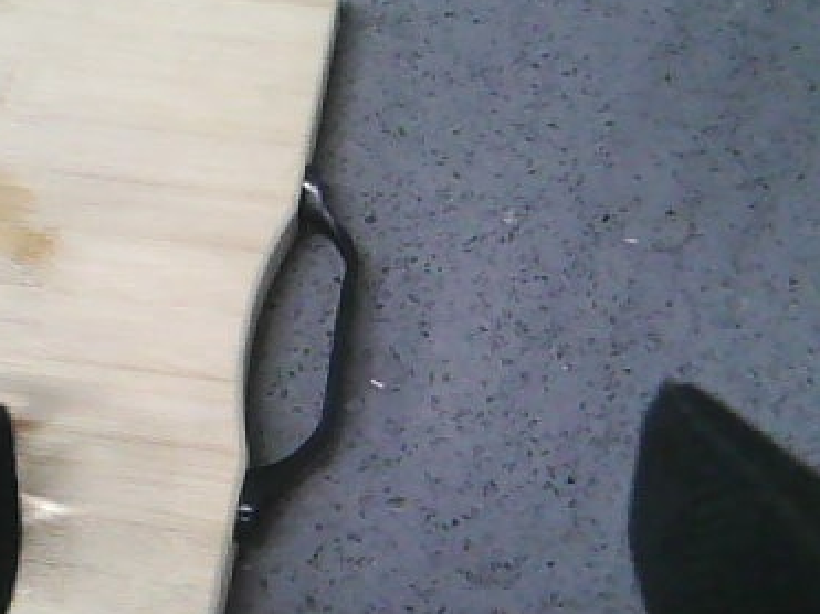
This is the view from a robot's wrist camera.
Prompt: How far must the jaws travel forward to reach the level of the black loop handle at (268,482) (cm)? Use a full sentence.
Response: The approach depth from the fingertips to the black loop handle at (268,482) is about 13.4 cm.

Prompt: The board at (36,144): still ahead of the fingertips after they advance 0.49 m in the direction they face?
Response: No.

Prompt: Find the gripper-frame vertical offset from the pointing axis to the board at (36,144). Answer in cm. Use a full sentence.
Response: For the arm to point straight at the board at (36,144), its up/down shift in the tool frame is 3.7 cm down.

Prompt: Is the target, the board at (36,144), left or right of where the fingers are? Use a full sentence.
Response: Relative to the gripper, the board at (36,144) is on the left.

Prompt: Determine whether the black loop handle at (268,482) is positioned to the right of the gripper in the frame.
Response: No.

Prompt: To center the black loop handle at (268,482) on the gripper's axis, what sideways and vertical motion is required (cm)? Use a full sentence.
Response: To line the gripper up with the black loop handle at (268,482) in its own frame, it should move 1.6 cm to the left and 10.0 cm down.

